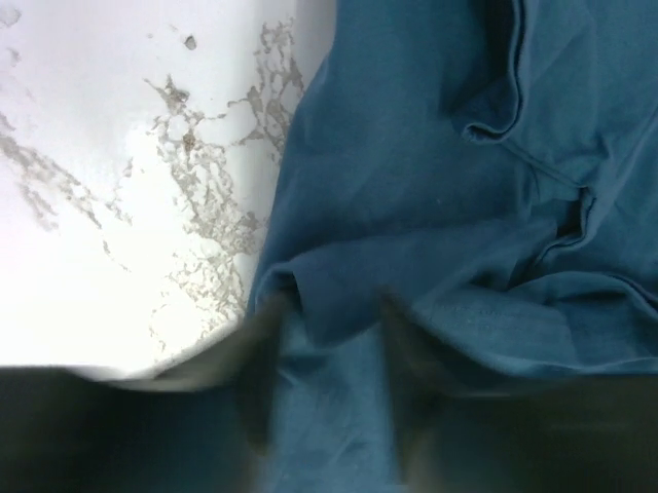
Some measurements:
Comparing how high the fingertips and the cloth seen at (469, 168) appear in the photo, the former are lower.
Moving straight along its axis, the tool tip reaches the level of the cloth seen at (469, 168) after 5.1 centimeters.
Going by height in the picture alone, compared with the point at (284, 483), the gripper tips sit higher.
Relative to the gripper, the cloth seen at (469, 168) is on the right.
